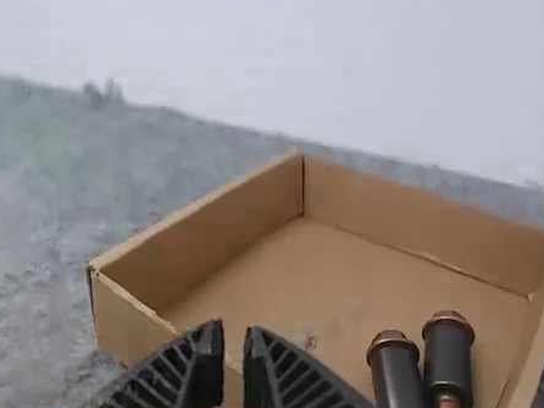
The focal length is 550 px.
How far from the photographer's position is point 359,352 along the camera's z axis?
0.237 m

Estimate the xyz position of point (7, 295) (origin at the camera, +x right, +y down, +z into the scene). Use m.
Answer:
(-0.122, 0.042, 0.255)

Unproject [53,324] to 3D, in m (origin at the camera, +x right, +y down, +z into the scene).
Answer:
(-0.095, 0.052, 0.239)

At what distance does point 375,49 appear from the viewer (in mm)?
409

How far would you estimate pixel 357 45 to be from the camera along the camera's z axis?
0.413m

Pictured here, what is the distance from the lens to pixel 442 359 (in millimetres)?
216

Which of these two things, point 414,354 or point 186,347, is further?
point 414,354

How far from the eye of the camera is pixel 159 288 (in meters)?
0.239

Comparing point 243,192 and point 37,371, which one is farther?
point 243,192

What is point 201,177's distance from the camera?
1.252 ft

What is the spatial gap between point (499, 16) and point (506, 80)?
43 millimetres

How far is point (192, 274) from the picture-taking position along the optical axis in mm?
259

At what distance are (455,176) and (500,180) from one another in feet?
0.110

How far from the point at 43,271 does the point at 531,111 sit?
32.9cm

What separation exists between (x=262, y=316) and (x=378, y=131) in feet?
0.755

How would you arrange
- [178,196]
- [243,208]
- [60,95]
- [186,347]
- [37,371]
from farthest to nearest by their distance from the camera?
[60,95]
[178,196]
[243,208]
[37,371]
[186,347]

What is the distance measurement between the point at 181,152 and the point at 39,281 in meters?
0.177

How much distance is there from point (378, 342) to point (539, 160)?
246 mm

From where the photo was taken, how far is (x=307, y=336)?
243 mm

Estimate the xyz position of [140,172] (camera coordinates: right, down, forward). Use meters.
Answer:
(-0.090, -0.021, 0.381)

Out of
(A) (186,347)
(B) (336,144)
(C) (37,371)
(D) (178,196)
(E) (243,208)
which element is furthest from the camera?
(B) (336,144)

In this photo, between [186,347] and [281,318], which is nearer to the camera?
[186,347]

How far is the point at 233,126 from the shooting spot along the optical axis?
18.76 inches
